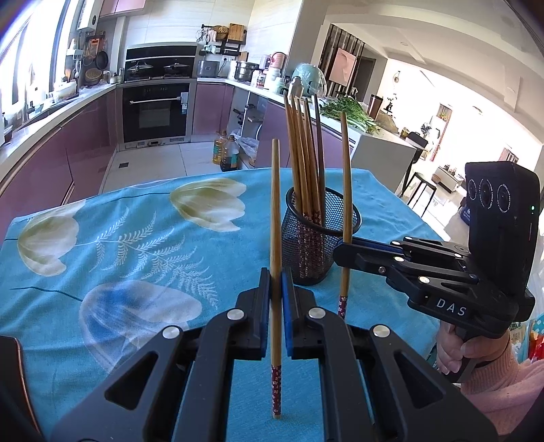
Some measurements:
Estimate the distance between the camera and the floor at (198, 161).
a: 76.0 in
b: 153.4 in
a: 76.0 in
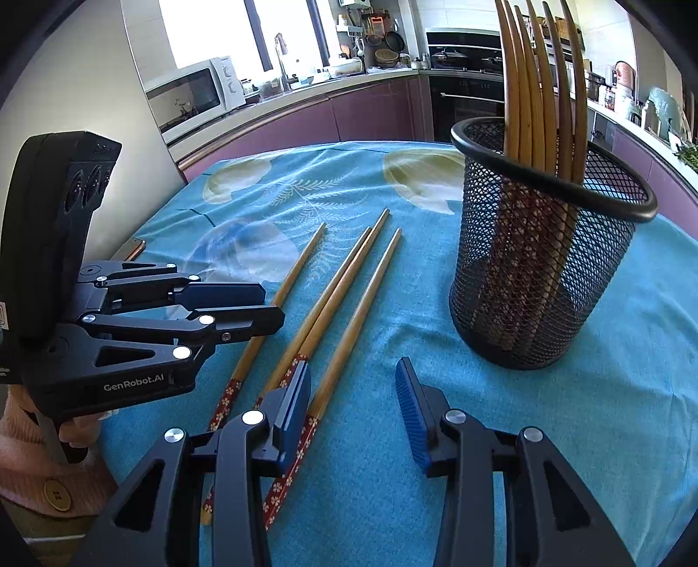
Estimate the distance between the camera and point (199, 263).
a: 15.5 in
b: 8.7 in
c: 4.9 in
b: 8.7 in
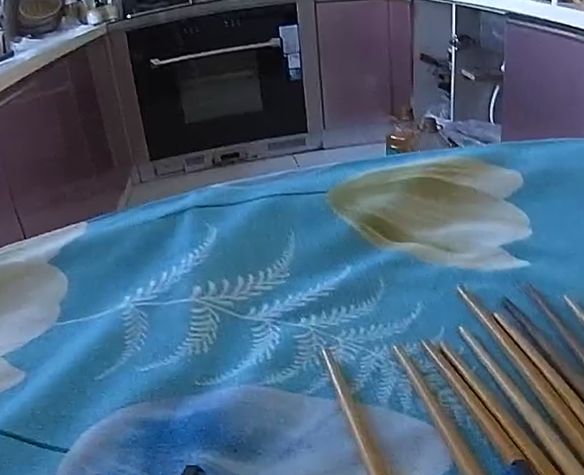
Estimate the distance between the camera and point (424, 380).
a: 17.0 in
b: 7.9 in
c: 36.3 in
b: 7.9 in
